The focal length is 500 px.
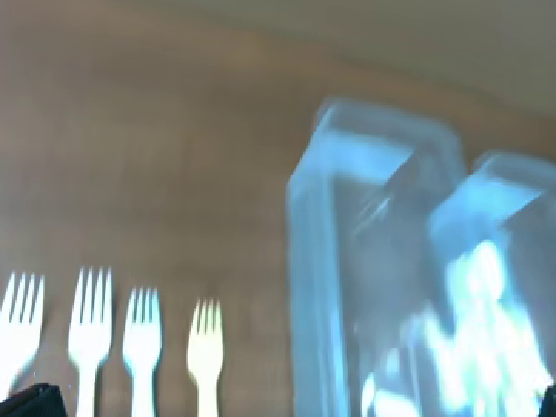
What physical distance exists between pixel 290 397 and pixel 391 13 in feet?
1.302

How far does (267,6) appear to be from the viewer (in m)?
0.522

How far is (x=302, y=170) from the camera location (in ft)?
1.440

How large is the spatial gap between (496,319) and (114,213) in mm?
371

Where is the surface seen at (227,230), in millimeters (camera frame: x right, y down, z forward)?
(-43, 19, 430)

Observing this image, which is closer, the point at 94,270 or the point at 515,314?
the point at 94,270

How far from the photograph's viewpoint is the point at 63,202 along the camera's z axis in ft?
1.295

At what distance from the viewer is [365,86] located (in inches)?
22.56

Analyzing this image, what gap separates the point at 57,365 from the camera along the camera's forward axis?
1.114ft

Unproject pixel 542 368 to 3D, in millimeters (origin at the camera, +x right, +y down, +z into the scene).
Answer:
(264, 159, 474)

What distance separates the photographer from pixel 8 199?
381 mm

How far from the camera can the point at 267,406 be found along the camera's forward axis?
0.372 metres

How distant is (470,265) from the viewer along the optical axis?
50.1 cm

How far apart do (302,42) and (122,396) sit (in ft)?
1.341

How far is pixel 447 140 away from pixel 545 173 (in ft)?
0.378

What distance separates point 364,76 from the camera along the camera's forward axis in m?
0.580

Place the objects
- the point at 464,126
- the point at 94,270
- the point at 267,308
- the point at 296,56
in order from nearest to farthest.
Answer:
the point at 94,270 < the point at 267,308 < the point at 296,56 < the point at 464,126

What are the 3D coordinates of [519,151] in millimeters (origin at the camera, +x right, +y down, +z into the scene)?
(307, -72, 619)

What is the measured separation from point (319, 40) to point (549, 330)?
398 mm

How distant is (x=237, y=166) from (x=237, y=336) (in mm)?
156

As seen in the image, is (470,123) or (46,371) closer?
(46,371)

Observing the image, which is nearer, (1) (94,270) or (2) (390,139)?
(1) (94,270)

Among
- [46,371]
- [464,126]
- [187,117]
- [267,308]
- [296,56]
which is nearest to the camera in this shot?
[46,371]
